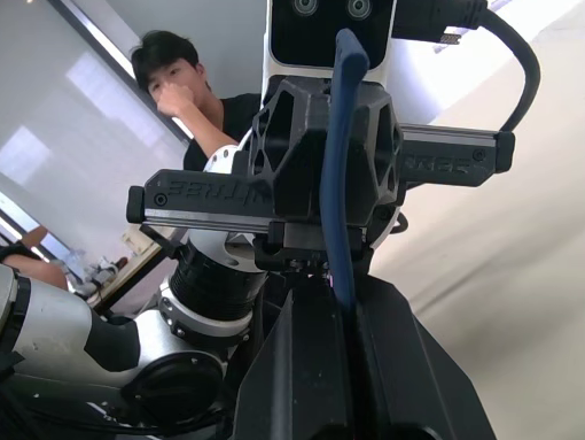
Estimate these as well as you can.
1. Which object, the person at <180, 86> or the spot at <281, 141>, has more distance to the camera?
person at <180, 86>
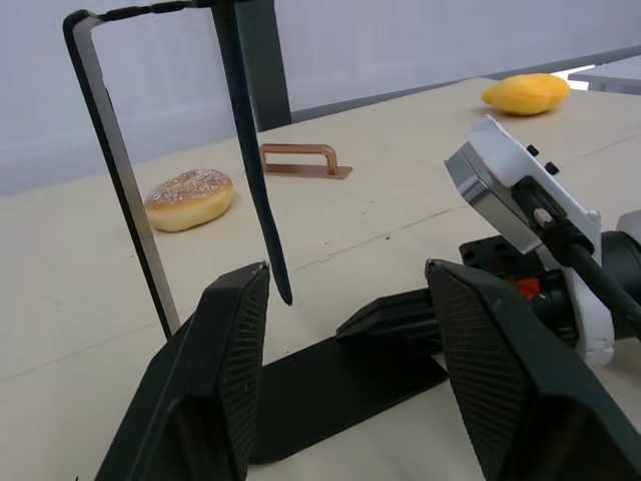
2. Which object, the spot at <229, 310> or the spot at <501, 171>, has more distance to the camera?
spot at <501, 171>
